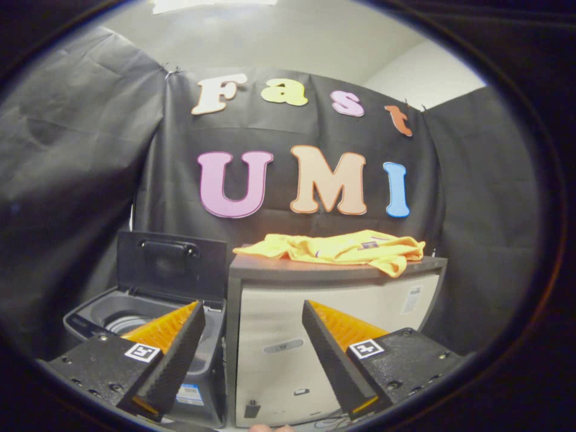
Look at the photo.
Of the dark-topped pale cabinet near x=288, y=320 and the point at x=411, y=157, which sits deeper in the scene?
The farther one is the point at x=411, y=157.
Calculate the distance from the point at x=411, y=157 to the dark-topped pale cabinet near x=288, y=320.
Close to 104.2 cm.
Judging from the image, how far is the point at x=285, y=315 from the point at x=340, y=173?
68.6 cm
